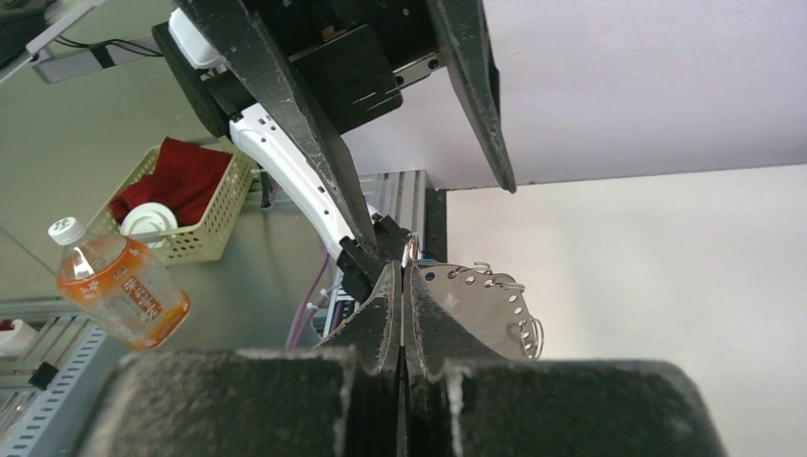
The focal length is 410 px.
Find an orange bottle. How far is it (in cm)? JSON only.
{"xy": [116, 283], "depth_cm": 48.7}
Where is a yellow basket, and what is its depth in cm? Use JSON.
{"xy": [194, 243], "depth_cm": 64.5}
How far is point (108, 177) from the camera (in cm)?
104.3
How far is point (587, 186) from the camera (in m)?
0.686
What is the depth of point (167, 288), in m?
0.555
